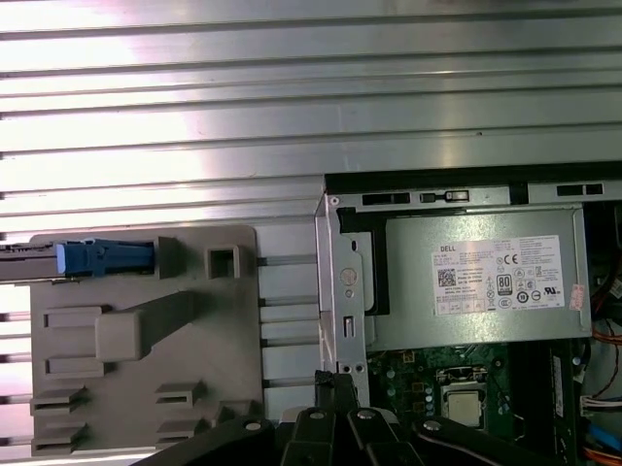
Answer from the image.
Is the disk seen at x=102, y=258 in excess of 40 cm from the lens? (yes/no)
No

Estimate the camera's range to the stand seen at x=126, y=369.
36.5 cm

How far away does the spot at x=83, y=120 sit from the point where this was shot?
38.0 cm

what depth is the spot at x=235, y=297 at
37.2 cm

